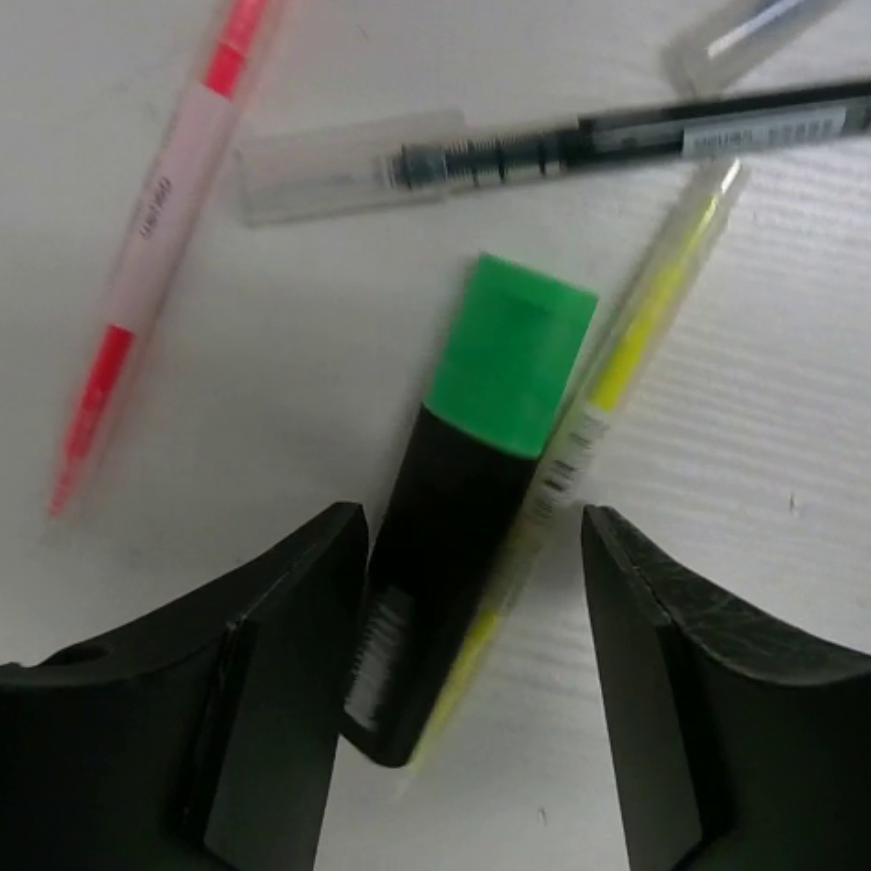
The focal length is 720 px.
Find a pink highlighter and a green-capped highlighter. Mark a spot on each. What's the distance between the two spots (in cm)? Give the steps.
Pink highlighter: pixel (176, 184), depth ≈ 13.7 cm
Green-capped highlighter: pixel (519, 329), depth ≈ 13.5 cm
Difference in the image plane ≈ 7.2 cm
Depth difference = 13.7 − 13.5 = 0.2 cm
Total distance = √(difference in the image plane² + depth difference²) = √(7.2² + 0.2²) = 7.2 cm
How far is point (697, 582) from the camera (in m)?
0.099
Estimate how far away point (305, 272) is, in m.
0.145
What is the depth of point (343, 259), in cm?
14.4
